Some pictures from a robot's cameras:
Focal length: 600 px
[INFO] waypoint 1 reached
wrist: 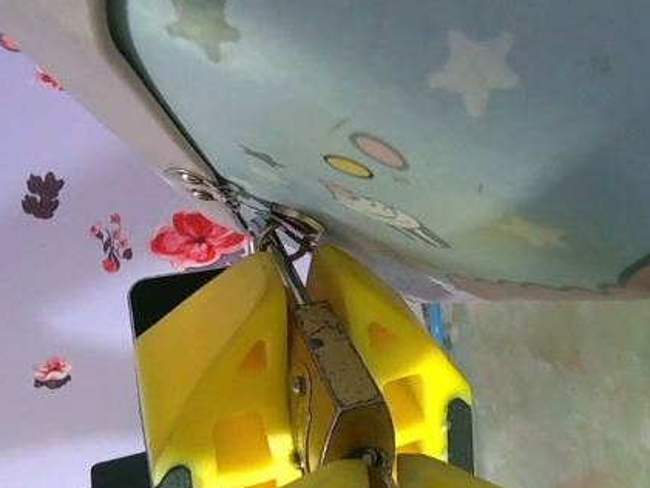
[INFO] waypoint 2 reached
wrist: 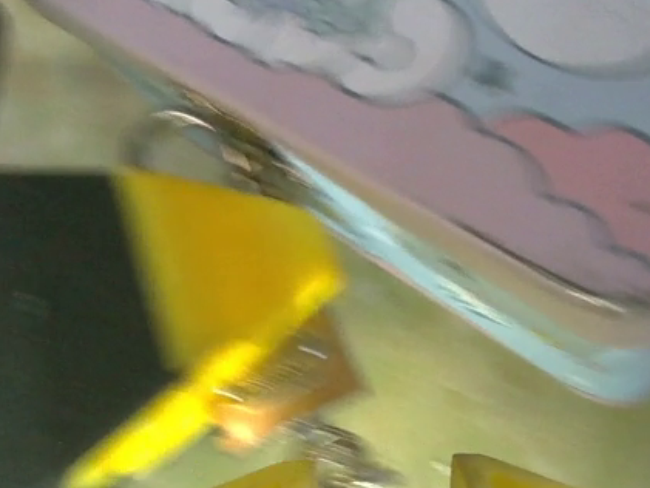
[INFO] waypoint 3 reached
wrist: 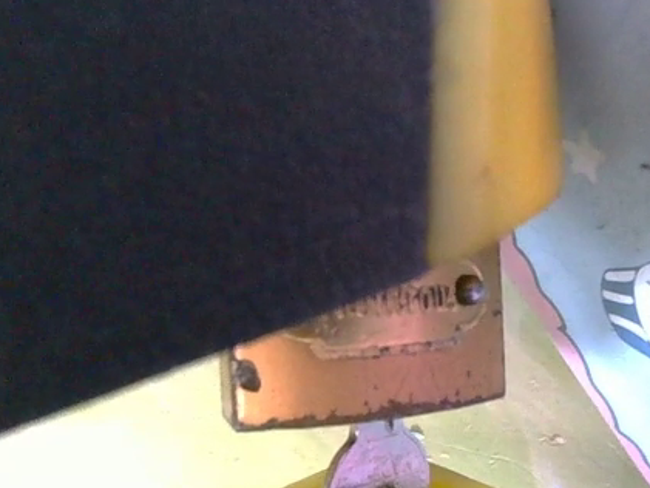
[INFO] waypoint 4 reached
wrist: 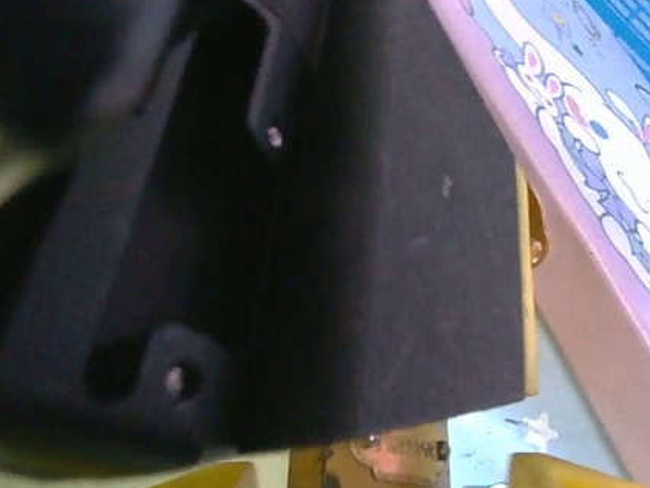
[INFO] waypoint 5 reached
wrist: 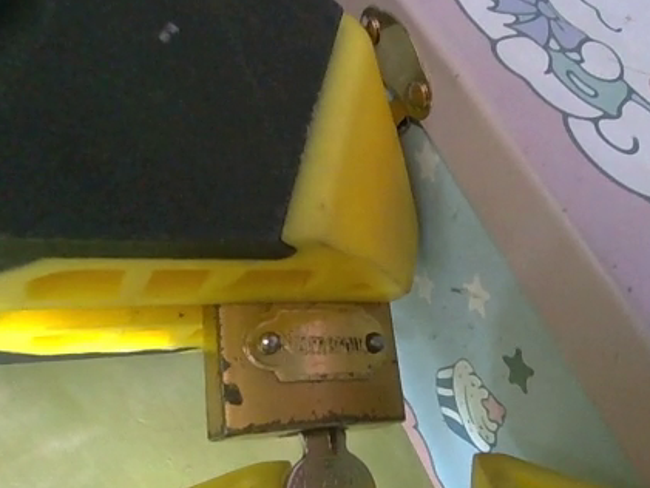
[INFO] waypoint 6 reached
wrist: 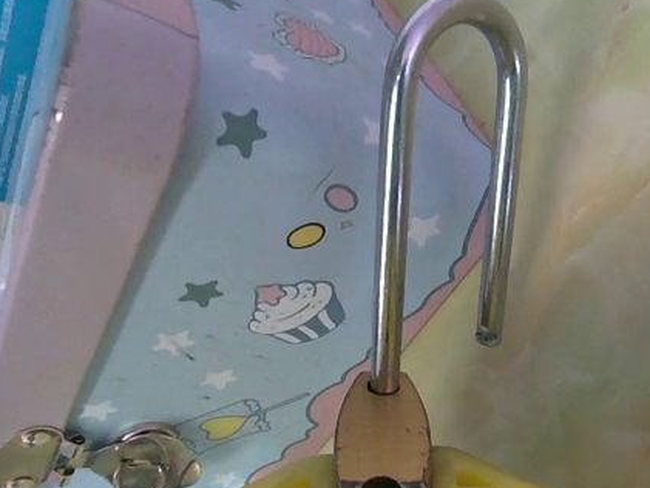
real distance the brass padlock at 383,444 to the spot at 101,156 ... 2 in
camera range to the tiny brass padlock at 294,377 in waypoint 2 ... 4 in
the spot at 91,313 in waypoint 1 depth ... 29 in
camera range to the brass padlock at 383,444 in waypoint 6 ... 3 in
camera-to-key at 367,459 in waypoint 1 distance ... 3 in
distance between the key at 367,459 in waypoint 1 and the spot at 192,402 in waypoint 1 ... 1 in
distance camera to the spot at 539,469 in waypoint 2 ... 6 in
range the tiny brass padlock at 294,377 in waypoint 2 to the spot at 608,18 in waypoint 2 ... 3 in
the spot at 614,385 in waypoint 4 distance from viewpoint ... 4 in
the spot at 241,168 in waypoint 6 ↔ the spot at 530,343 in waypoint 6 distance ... 2 in
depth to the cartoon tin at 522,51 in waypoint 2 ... 4 in
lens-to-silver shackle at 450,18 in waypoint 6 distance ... 3 in
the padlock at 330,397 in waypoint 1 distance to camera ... 3 in
